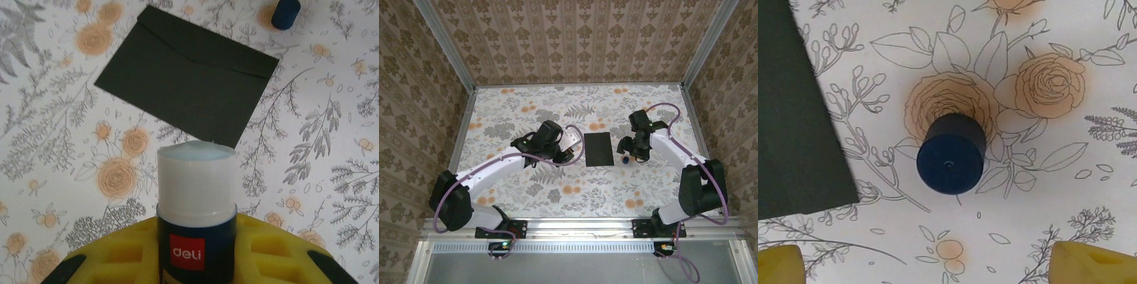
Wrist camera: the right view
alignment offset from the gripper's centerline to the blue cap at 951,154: 9 mm to the right and 3 mm up
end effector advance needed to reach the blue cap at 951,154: 48 mm
